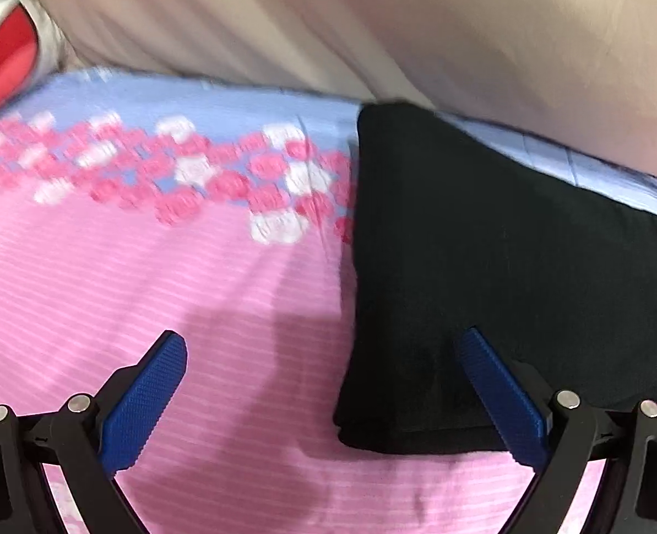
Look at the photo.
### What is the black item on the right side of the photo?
A folded black cloth

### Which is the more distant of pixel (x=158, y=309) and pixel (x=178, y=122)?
Between pixel (x=158, y=309) and pixel (x=178, y=122), the one lying at greater depth is pixel (x=178, y=122).

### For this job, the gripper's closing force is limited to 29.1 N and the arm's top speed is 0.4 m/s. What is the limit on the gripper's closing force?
29.1 N

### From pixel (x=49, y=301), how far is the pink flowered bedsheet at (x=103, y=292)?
The segment joining pixel (x=49, y=301) and the pink flowered bedsheet at (x=103, y=292) has a length of 4.0 centimetres.

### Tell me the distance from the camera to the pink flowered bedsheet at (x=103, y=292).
From the viewpoint of this photo, the pink flowered bedsheet at (x=103, y=292) is 16.6 centimetres away.

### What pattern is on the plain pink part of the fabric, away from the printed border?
Stripes

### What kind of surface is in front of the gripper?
It is a soft surface covered with a printed fabric sheet, like a bed.

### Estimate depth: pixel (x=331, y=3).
The distance between the lens and pixel (x=331, y=3) is 22.0 centimetres.

